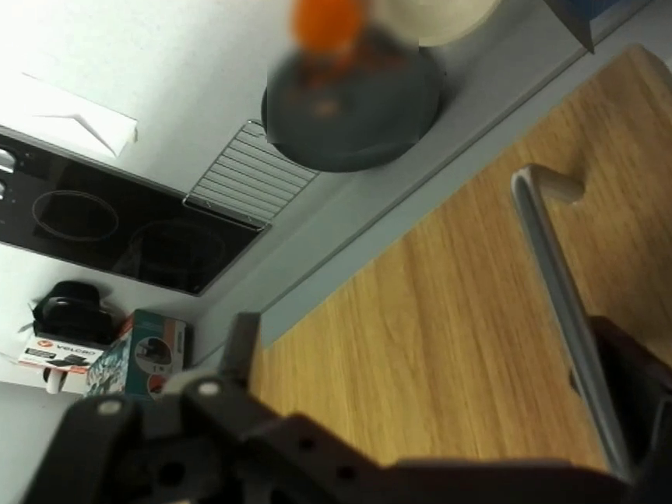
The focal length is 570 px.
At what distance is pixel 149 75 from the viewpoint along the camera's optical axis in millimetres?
779

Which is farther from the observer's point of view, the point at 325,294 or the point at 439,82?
the point at 325,294

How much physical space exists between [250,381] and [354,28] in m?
0.624

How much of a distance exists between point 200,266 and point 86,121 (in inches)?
17.07

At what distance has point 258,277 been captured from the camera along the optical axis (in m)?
1.191

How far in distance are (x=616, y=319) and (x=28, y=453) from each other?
1728 millimetres

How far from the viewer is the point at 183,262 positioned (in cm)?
117.8

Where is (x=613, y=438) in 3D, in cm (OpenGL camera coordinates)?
(6.3, -4.3, -13.5)

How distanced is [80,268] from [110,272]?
0.059 m

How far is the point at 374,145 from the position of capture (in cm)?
92.0

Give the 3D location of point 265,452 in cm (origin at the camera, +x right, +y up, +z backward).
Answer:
(-1.1, -3.2, -8.9)

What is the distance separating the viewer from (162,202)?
3.314 ft

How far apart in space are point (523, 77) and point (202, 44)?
1.417 ft

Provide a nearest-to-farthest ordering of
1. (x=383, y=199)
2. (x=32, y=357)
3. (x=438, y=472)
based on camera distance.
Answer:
(x=438, y=472) → (x=383, y=199) → (x=32, y=357)

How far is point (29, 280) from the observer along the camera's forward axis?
3.858ft

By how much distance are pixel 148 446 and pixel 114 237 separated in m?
1.049

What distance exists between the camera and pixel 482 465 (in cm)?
9.8

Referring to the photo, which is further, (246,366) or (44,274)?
(44,274)

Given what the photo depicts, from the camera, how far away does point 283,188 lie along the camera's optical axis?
101.3 centimetres

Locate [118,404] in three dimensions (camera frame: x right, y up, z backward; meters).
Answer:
(-0.042, -0.029, -0.106)

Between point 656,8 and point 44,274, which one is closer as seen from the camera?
point 656,8

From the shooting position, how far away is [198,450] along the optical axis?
0.111 metres

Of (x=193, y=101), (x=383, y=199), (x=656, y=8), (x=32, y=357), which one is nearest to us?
(x=656, y=8)
